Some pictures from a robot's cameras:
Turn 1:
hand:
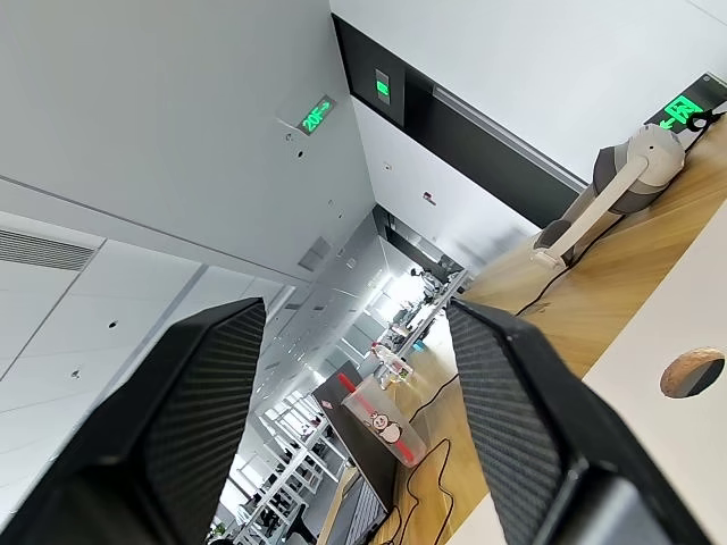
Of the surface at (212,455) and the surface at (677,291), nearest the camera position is the surface at (212,455).
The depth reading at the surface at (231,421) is 3.1 inches.
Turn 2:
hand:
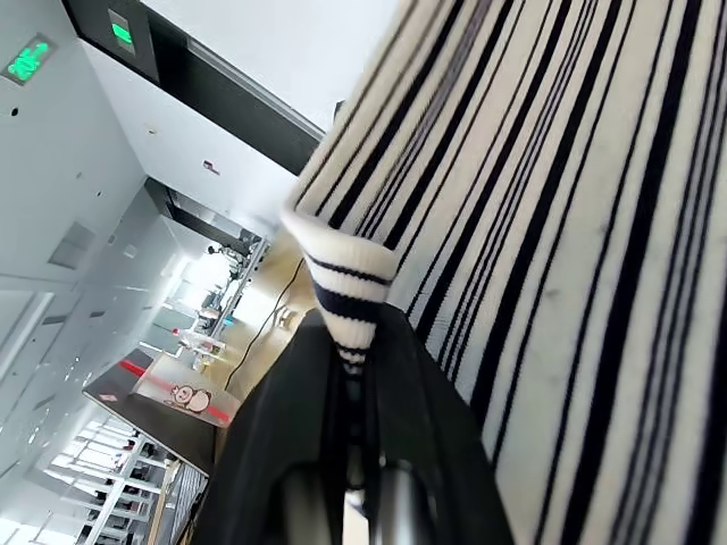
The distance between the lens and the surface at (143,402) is 22.4 inches.
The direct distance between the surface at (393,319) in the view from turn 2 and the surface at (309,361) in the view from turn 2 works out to 0.8 inches.
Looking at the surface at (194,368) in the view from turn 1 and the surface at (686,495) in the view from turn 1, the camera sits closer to the surface at (194,368) in the view from turn 1.
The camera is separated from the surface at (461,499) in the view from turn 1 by 16.6 inches.
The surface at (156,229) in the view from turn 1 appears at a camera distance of 75.8 inches.
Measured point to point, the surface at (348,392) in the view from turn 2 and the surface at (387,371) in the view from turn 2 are 0.4 inches apart.
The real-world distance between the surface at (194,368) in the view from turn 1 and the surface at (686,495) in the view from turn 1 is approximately 10.9 inches.
